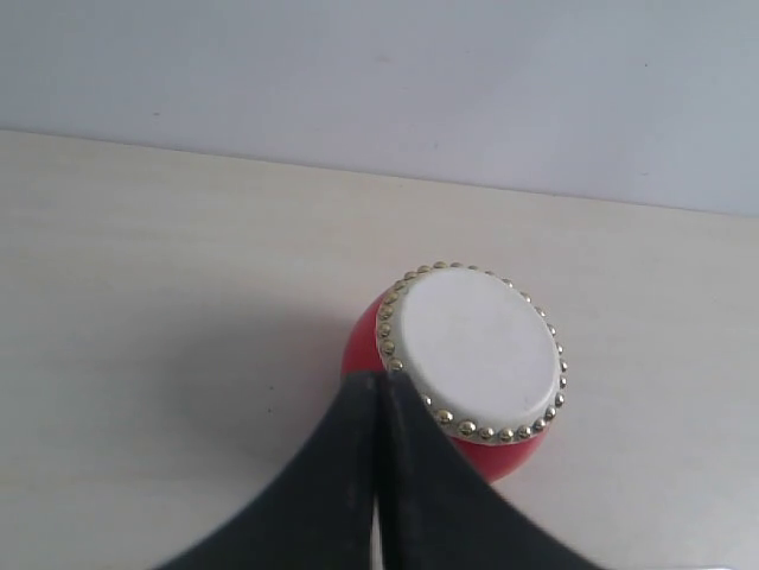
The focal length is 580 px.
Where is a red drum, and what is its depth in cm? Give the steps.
Position in the image: (478, 349)
Edges: (381, 294), (552, 419)
Span in the image = sqrt((552 - 381)^2 + (419 - 294)^2) = 212 px
Physical span: about 12.6 cm
Depth = focal length * physical span / span in the image = 580 * 12.6 / 212 = 34.5 cm
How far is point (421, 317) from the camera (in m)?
0.35
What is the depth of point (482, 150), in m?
0.59
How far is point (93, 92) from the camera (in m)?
0.48
